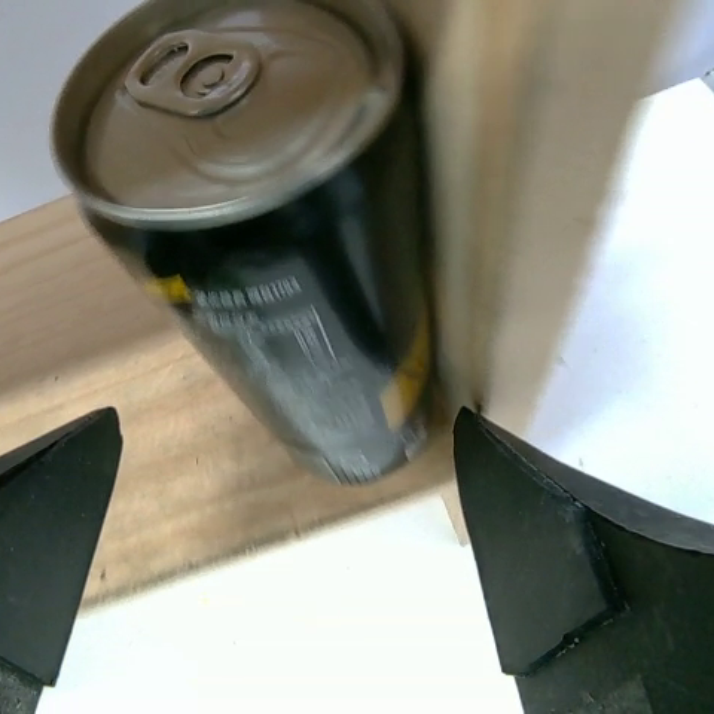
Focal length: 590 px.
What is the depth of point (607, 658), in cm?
7.2
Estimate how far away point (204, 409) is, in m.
0.23
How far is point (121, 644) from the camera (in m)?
0.40
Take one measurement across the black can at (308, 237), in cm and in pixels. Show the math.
Actual span ~ 5.1 cm
Opposite edges: (111, 250), (421, 231)
Apparent span = sqrt((421 - 111)**2 + (250 - 231)**2) = 311 px
